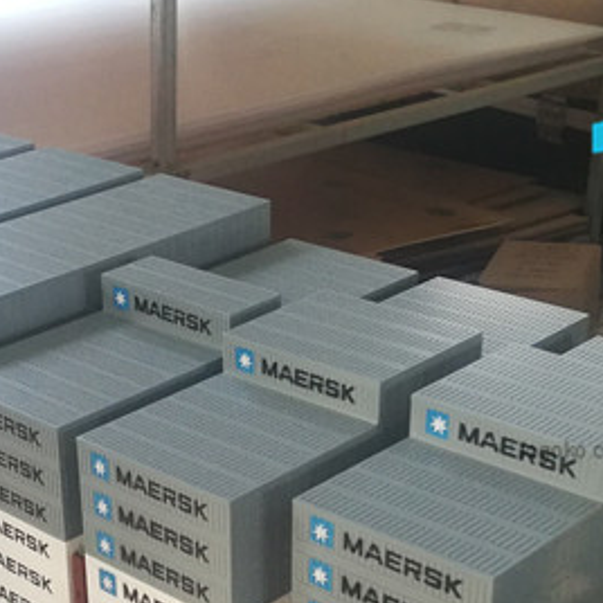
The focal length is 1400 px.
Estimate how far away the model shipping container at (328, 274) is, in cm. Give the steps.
Edge pixels: (213, 273), (405, 267)
Physical span ~ 9.9 cm
Span in the image = sqrt((405 - 213)**2 + (273 - 267)**2) = 192 px
Depth = focal length * physical span / span in the image = 1400 * 9.9 / 192 = 72.2 cm
